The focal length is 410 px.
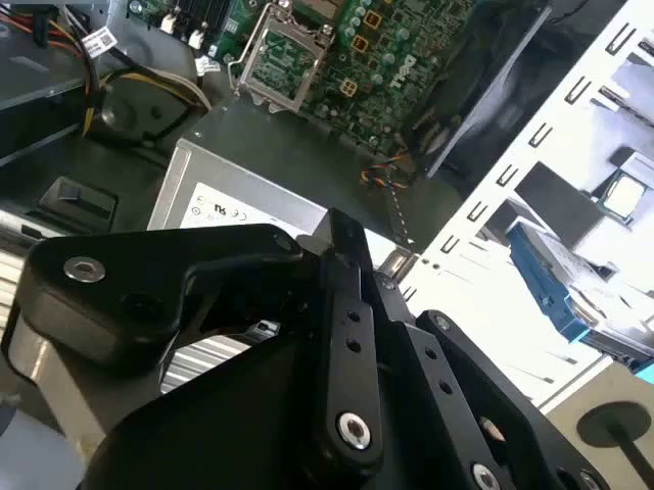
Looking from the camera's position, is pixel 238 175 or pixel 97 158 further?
pixel 97 158

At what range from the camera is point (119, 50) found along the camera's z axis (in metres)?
0.306

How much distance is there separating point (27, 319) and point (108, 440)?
0.030 meters

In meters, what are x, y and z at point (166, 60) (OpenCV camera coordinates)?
(-0.128, -0.147, 0.321)

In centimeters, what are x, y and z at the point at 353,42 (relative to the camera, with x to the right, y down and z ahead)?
(2.0, -15.0, 29.9)

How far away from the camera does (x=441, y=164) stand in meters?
0.215

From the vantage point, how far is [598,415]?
1.824 meters

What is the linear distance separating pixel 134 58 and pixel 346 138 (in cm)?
18.2

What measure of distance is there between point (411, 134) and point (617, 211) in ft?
0.804

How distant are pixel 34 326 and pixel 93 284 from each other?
1.2 centimetres

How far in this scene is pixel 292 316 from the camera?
0.110 m

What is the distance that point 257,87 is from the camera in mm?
301

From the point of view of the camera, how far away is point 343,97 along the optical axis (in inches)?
12.76

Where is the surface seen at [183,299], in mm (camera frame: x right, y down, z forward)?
(-27, 11, 77)

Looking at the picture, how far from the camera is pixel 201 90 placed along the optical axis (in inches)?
12.99

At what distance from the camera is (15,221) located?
0.215 m

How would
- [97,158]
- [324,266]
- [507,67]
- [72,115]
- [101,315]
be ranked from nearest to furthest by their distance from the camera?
[101,315]
[324,266]
[507,67]
[72,115]
[97,158]

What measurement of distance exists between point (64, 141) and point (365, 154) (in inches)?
9.47

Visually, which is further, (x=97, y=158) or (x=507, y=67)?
(x=97, y=158)

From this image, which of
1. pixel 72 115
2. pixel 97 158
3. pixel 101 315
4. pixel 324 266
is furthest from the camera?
pixel 97 158

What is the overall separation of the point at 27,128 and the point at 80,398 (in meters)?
0.250

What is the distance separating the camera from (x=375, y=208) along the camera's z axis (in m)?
0.257

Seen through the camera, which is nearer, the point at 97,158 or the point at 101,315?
the point at 101,315
